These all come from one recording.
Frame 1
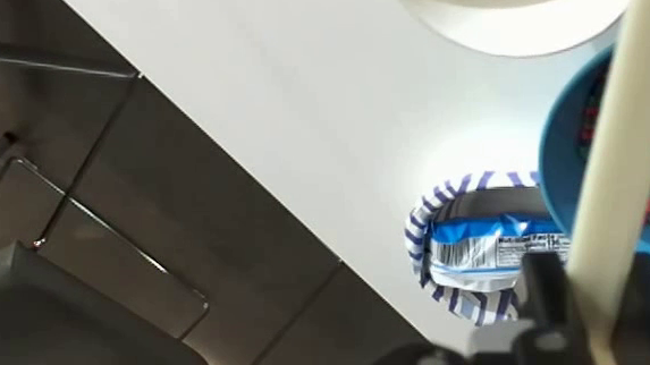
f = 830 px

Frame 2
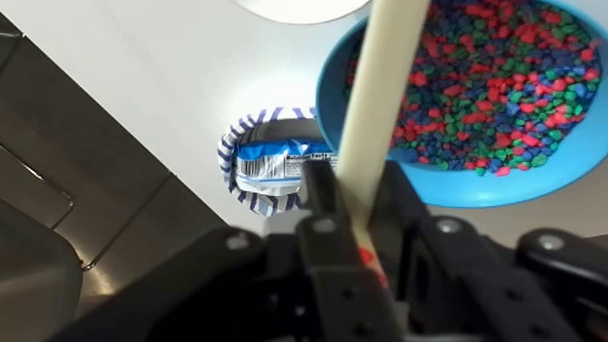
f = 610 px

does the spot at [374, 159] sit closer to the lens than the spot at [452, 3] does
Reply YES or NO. YES
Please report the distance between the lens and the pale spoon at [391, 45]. 5.5 in
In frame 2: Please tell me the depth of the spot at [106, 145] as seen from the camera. 66.8 in
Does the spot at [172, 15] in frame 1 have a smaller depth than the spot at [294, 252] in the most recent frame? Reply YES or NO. NO
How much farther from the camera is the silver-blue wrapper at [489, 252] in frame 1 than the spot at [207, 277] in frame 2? 14.4 in
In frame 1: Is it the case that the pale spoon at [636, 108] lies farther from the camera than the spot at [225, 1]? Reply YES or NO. NO
